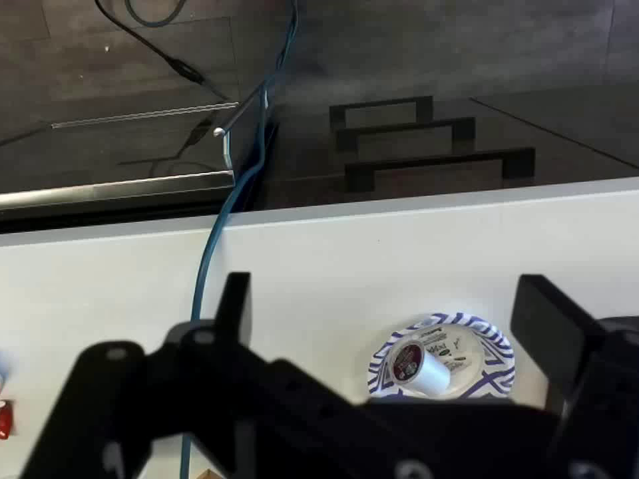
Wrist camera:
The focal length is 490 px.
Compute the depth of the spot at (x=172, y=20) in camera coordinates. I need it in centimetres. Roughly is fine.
About 140 cm
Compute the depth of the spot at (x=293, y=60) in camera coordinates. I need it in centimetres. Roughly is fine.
About 144 cm
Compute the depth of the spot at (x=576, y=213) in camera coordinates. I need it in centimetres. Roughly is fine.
About 47 cm
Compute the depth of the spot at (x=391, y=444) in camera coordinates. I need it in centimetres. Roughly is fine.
About 7 cm
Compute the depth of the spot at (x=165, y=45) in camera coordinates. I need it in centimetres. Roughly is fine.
About 142 cm
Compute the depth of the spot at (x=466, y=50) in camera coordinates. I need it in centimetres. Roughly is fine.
About 145 cm
